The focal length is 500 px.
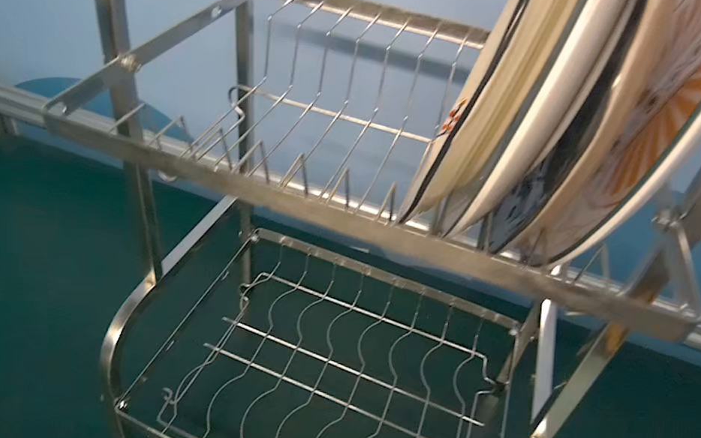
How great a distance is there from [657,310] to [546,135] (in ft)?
0.250

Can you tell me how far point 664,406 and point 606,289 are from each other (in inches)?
18.70

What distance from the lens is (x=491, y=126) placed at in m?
0.208

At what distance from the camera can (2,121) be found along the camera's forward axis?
0.788 metres

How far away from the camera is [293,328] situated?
0.580 meters

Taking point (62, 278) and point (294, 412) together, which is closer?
point (294, 412)

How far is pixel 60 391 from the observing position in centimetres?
48.0

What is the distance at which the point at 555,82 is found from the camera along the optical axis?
0.647 ft

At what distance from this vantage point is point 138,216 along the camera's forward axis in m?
0.357

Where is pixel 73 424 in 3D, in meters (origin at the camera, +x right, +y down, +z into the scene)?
(-0.269, 0.185, 0.454)

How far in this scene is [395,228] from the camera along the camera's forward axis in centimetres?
21.5

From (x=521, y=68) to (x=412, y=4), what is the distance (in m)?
0.365

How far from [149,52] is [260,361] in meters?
0.327

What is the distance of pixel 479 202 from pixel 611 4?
0.260 ft

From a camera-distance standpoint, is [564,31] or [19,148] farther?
[19,148]

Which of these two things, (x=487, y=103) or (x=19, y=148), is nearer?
(x=487, y=103)

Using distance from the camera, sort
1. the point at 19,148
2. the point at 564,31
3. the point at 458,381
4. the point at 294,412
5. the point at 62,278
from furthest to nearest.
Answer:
the point at 19,148
the point at 62,278
the point at 458,381
the point at 294,412
the point at 564,31

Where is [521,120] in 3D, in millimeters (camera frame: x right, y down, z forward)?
(64, -34, 203)

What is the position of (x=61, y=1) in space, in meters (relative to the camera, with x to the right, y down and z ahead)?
(-0.377, -0.260, 0.656)

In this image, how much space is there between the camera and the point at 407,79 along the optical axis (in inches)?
22.55

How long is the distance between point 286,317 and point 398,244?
40.1cm

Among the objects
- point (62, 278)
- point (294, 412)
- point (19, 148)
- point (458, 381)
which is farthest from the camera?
point (19, 148)

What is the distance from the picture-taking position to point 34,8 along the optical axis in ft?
2.209
